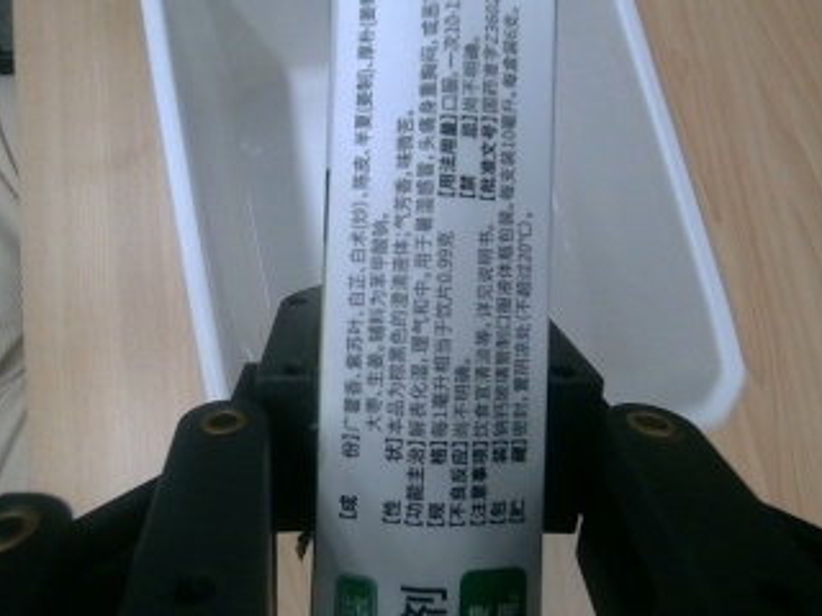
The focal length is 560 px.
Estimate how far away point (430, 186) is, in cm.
7.2
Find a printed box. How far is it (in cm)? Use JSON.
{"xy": [435, 193], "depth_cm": 7.2}
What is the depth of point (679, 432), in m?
0.072
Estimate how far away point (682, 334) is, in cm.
21.1
